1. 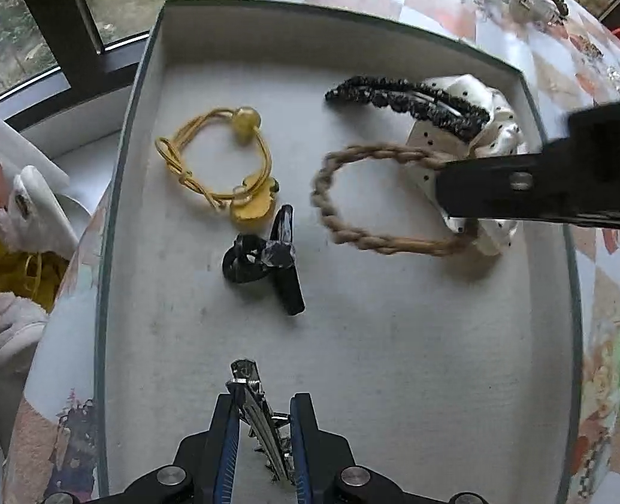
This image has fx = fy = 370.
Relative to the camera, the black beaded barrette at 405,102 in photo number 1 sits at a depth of 15.6cm.
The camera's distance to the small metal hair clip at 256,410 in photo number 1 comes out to 11.9cm.
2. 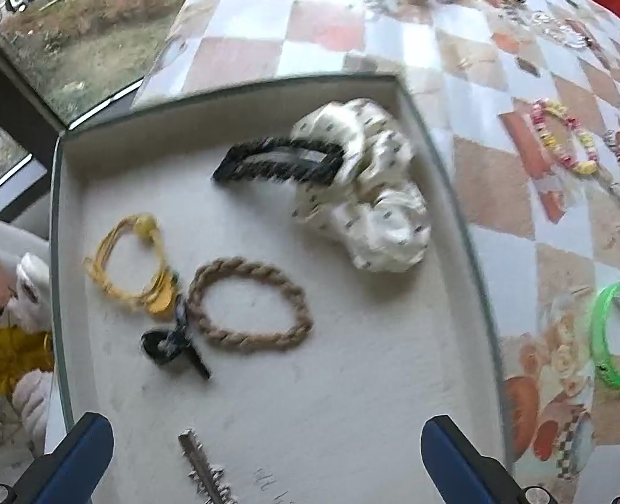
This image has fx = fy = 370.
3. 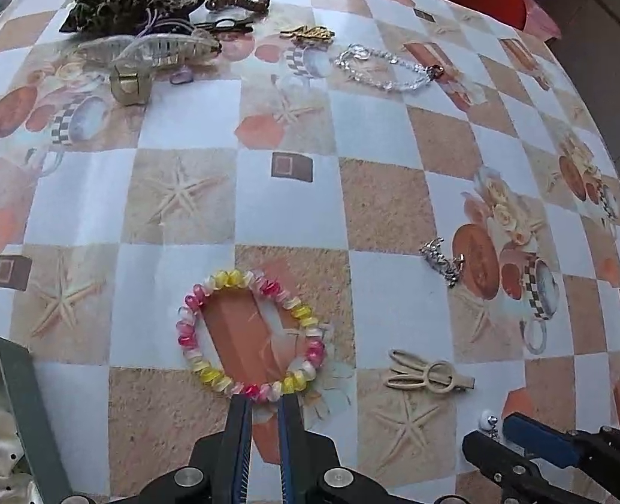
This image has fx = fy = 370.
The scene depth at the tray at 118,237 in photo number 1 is 12.2cm.
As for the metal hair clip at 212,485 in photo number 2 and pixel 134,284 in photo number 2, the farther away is pixel 134,284 in photo number 2.
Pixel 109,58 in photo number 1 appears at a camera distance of 61.6cm.
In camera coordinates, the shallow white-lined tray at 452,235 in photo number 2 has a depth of 19.0cm.
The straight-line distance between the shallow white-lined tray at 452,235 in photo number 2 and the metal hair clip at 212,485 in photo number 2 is 18.2cm.
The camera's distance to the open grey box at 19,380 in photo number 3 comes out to 12.3cm.
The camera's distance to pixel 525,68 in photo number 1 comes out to 25.2cm.
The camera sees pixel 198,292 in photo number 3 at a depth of 18.1cm.
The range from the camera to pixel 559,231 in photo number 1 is 16.7cm.
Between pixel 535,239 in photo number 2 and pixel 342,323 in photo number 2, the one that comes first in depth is pixel 342,323 in photo number 2.
